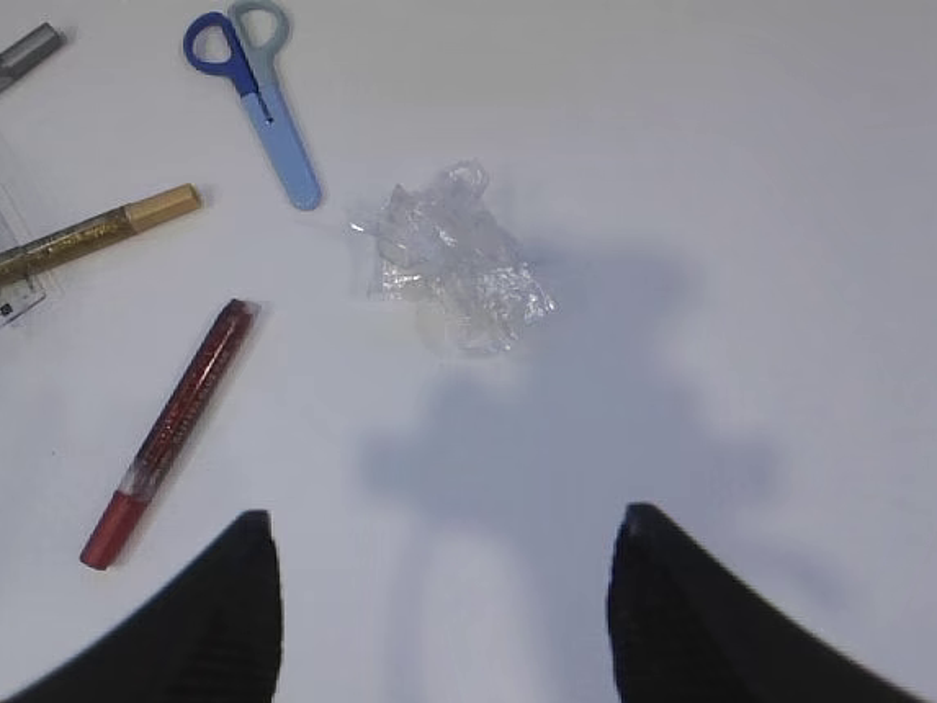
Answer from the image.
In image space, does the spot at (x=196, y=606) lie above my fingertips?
no

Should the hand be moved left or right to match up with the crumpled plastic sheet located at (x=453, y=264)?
right

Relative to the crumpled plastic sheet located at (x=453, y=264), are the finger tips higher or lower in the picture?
lower

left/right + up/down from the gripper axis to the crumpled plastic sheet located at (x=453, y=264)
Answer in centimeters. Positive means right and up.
[1.1, -3.7]

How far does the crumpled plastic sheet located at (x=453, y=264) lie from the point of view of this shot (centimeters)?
36.3

